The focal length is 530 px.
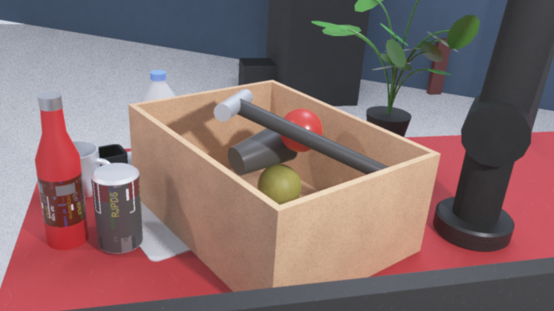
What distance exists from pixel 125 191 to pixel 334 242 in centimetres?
29.8

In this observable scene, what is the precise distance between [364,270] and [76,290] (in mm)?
395

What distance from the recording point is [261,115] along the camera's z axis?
808mm

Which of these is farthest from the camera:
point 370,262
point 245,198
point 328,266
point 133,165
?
point 133,165

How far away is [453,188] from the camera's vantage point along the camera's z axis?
1044 mm

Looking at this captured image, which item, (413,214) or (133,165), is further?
(133,165)

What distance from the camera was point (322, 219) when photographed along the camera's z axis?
0.649 metres

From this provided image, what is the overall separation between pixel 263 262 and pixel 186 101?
1.282 ft

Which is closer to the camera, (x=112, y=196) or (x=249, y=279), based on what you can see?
(x=249, y=279)

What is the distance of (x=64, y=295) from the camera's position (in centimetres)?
69.9

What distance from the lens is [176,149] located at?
76.7 cm

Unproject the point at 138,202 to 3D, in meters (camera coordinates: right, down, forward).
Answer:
(-0.201, 0.068, 0.773)

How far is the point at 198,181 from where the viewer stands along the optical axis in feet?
2.406

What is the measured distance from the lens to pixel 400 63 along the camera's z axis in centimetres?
93.9

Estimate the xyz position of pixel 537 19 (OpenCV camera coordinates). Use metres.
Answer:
(0.353, -0.184, 0.714)

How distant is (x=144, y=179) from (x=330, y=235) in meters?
0.366

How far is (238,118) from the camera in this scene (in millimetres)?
1017
